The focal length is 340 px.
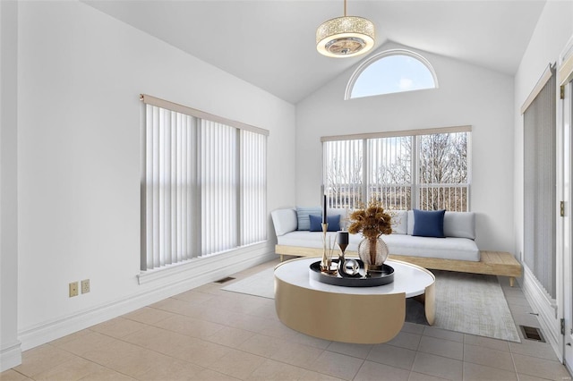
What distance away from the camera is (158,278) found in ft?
11.8

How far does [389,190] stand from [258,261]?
8.11ft

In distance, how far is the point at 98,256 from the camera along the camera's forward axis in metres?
3.02

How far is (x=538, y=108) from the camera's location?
10.6 feet

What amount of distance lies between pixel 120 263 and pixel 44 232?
0.77 meters

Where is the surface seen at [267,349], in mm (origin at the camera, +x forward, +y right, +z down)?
(2469, -141, 1167)

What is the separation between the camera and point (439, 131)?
5262 mm

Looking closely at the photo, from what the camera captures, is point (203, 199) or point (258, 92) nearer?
point (203, 199)

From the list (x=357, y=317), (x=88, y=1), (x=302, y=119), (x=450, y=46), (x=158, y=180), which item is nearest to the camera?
(x=357, y=317)

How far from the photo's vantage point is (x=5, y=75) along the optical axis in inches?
89.8

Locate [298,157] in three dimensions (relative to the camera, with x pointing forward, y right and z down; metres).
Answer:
(6.44, 0.23, -0.63)

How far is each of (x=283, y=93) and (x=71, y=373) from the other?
15.9ft

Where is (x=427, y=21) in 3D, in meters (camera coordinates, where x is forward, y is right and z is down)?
(4.20, 1.76, -2.12)

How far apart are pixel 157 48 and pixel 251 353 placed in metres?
3.14

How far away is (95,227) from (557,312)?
380 cm

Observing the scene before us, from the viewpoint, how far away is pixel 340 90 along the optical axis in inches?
237

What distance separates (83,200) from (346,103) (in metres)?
4.48

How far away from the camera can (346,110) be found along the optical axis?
19.6 ft

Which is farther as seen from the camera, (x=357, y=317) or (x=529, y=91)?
(x=529, y=91)

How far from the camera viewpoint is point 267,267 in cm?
504

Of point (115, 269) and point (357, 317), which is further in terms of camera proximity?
point (115, 269)

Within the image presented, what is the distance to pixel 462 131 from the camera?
5113mm

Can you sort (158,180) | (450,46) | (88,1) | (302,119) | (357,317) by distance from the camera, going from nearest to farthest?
(357,317)
(88,1)
(158,180)
(450,46)
(302,119)
